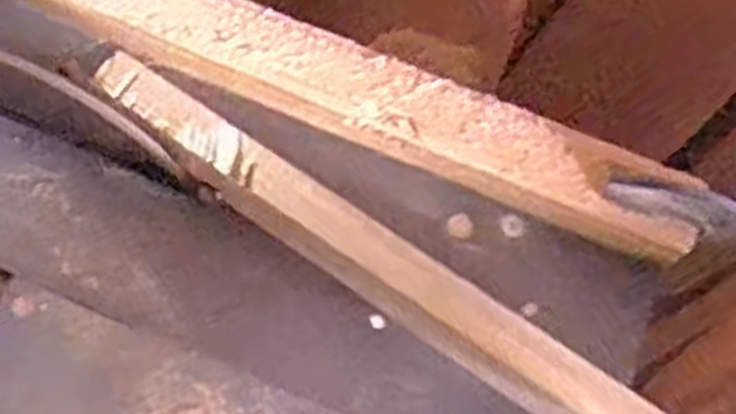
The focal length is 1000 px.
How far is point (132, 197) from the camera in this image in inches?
24.94

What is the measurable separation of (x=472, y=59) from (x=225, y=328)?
0.33 metres

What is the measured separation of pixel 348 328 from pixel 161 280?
0.12m

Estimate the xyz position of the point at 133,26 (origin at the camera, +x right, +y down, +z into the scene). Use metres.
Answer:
(-0.154, -0.118, 0.644)

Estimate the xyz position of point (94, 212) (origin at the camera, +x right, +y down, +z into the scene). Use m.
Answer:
(-0.174, 0.004, 0.627)

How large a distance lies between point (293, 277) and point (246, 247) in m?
0.04

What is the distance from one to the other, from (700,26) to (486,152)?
383 mm

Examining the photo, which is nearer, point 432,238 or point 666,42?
point 432,238

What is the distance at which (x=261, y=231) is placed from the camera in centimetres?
64.1

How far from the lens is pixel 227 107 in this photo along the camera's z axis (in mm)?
682

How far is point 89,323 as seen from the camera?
60.5 centimetres

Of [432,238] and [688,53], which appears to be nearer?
[432,238]

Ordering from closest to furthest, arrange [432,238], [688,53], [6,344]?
[6,344] → [432,238] → [688,53]

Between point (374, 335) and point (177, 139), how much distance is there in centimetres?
17.3

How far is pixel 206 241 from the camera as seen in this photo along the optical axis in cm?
63.3

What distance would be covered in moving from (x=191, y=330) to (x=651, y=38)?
56.2 cm

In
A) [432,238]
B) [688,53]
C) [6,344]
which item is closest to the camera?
[6,344]

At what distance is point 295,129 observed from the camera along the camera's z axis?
2.232ft

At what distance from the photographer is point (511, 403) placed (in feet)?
2.05

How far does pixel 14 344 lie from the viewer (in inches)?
23.57

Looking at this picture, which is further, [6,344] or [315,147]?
[315,147]

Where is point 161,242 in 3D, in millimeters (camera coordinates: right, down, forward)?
(-130, 23, 627)

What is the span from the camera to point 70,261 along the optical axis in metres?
0.62
